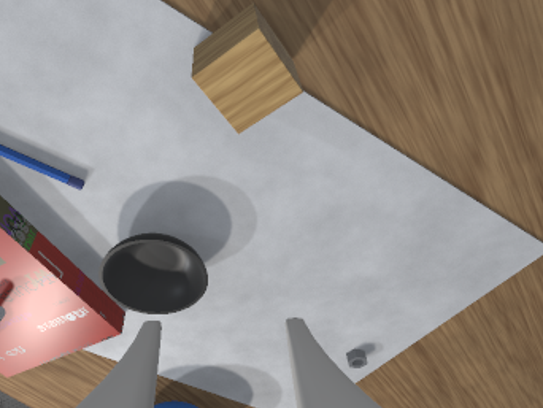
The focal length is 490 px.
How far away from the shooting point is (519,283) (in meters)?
0.478

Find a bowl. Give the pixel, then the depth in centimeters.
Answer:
(153, 273), 42.1 centimeters

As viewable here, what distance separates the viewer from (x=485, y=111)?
14.10 inches

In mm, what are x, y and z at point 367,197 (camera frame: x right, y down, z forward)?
(75, -5, 395)

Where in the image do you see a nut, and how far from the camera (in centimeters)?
[356, 357], 51.4 centimeters

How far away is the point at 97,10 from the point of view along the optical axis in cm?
28.4

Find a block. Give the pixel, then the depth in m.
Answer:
(245, 70), 0.270 m

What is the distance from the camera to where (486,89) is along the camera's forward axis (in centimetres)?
34.7

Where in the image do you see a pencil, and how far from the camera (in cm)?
[3, 151], 32.8 cm

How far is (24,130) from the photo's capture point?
32.7 cm

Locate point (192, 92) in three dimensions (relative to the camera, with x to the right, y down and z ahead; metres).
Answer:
(-0.053, -0.075, 0.324)

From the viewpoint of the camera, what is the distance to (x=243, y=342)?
1.639 ft

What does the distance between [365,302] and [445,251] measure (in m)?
0.087

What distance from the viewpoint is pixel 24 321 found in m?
0.415

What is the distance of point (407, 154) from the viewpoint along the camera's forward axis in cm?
37.5

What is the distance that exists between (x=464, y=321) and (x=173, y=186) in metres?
0.327
